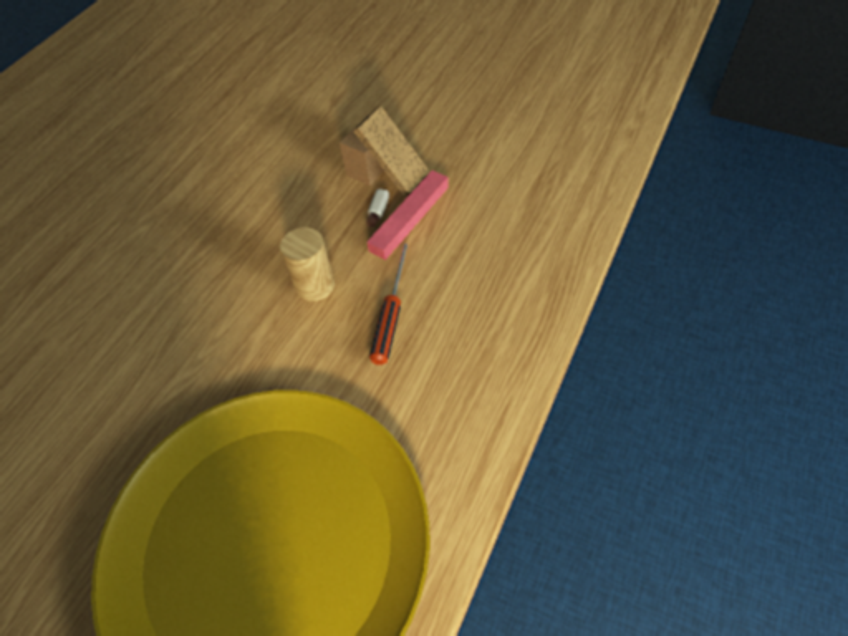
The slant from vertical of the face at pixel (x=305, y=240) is 90 degrees.
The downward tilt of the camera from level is 56 degrees.
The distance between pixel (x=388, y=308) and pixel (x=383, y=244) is 8.7 centimeters.
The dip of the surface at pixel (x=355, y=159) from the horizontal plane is 89 degrees.
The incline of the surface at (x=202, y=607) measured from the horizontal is 0 degrees.
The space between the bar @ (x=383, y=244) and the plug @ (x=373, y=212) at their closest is 1.3 centimeters.
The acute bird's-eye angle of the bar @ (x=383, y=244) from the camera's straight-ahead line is 38 degrees.
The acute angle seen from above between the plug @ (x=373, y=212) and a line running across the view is 77 degrees.
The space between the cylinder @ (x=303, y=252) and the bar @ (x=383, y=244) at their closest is 4.9 centimeters.
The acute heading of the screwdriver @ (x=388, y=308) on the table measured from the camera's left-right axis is 80 degrees.
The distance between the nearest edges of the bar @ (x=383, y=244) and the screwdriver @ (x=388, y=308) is 1.1 centimeters.
